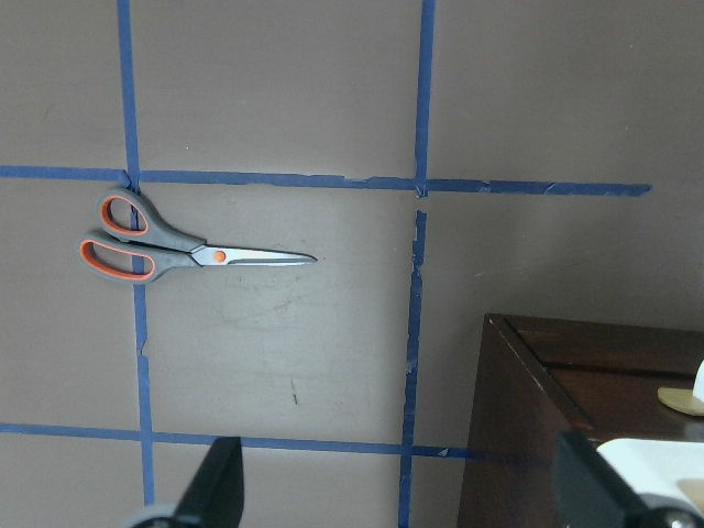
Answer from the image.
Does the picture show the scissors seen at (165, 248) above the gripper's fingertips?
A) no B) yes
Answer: B
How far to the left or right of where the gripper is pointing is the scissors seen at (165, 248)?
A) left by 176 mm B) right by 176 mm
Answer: A
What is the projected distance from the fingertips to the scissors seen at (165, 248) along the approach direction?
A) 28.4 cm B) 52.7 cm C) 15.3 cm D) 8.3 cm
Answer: A
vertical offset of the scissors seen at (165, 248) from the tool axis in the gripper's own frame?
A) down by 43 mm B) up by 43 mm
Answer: B
